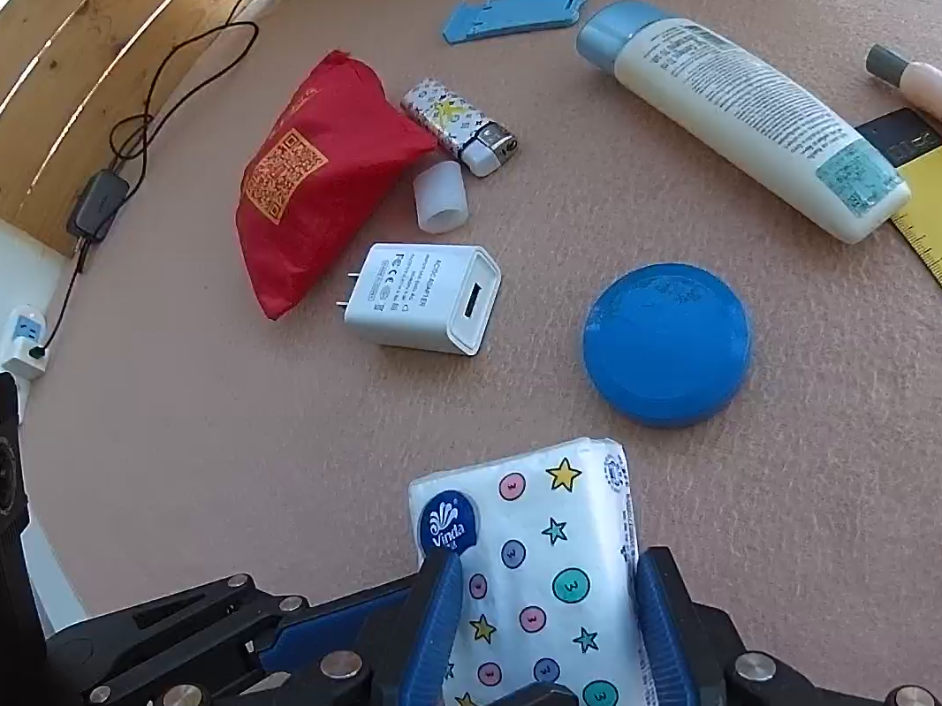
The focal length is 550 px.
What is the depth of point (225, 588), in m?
0.140
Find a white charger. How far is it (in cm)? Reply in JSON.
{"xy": [425, 299], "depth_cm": 17.3}
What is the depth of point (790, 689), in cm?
6.9
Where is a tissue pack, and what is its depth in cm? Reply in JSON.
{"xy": [544, 595], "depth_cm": 11.2}
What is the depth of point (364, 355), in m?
0.205
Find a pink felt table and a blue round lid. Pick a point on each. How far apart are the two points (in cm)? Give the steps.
Pink felt table: at (854, 516), depth ≈ 13.3 cm
Blue round lid: at (668, 344), depth ≈ 15.0 cm
Difference across the image ≈ 7.0 cm
Depth difference = 15.0 − 13.3 = 1.7 cm
Total distance = √(difference across the image² + depth difference²) = √(7.0² + 1.7²) = 7.2 cm
